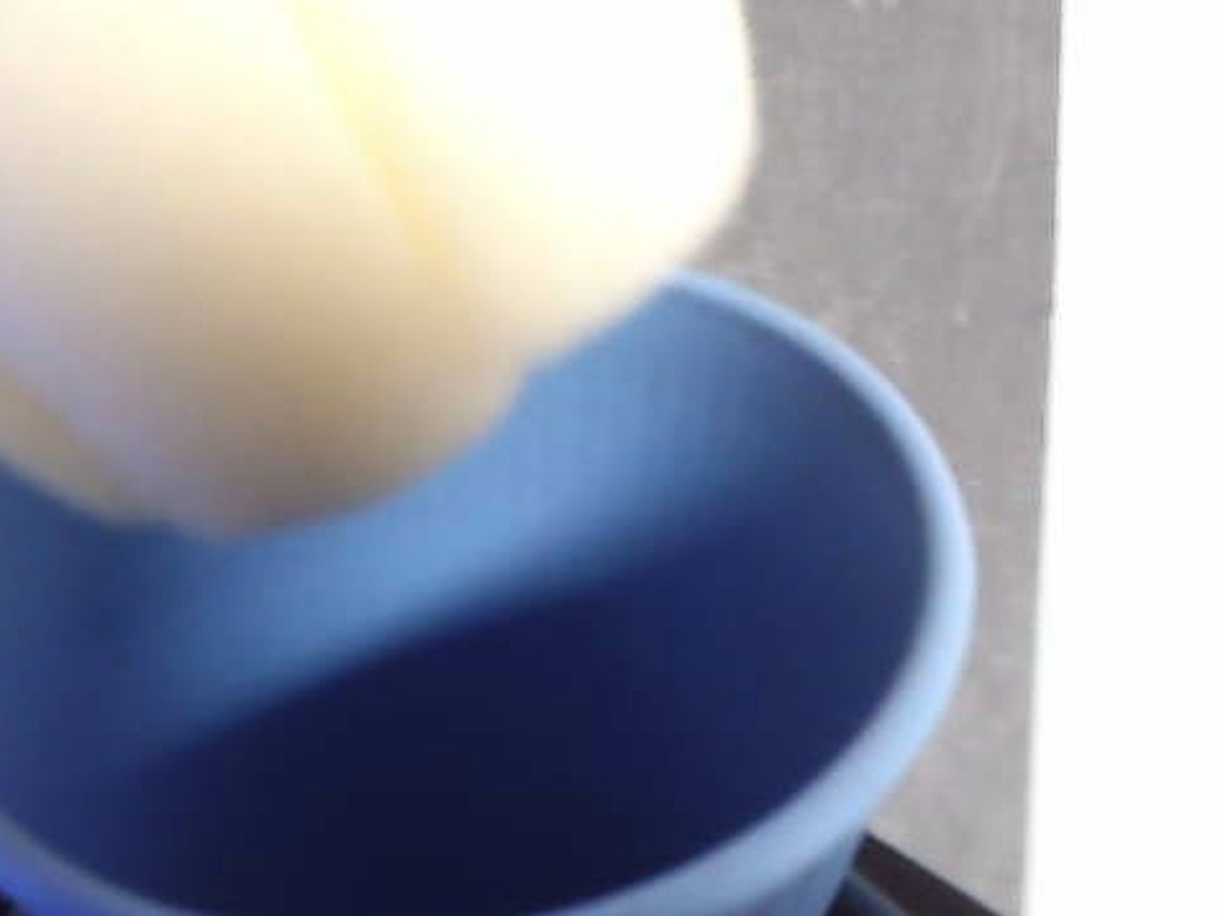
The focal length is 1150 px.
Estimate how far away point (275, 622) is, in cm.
12.7
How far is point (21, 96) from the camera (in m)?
0.072
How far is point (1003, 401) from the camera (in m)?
0.603
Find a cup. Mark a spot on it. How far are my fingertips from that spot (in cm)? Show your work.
Where the fingertips would meet: pixel (447, 807), depth ≈ 13.4 cm
Cup: pixel (432, 812), depth ≈ 14.9 cm
Forward = object depth − fingertip depth = 14.9 − 13.4 = 1.5 cm
Right of the fingertips ≈ -0.2 cm
Down from the fingertips ≈ 0.4 cm
Straight-line distance = √(forward² + right² + down²) = √(1.5² + (-0.2)² + 0.4²) = 1.6 cm
